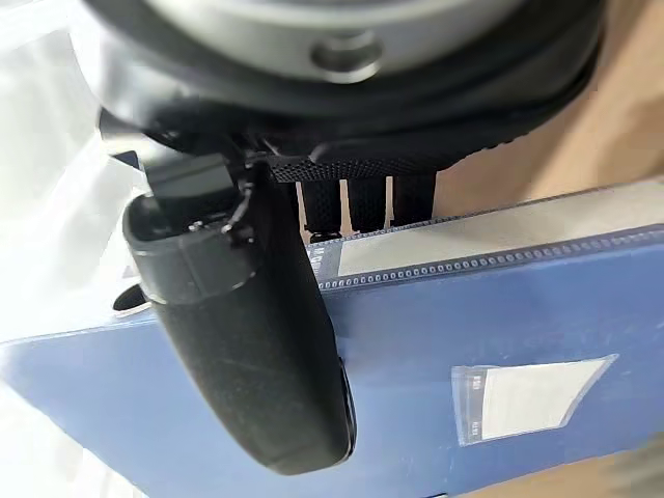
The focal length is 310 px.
Input: 0.3 m: is the surface at [446, 452] farther than that from the camera?
A) Yes
B) No
Output: B)
Input: I want the one farther from the camera, the surface at [276, 442] or the surface at [83, 415].
A) the surface at [276, 442]
B) the surface at [83, 415]
Output: B)
Input: The surface at [431, 369] — depth?
A) 0.070 m
B) 0.122 m
C) 0.041 m
Output: B)
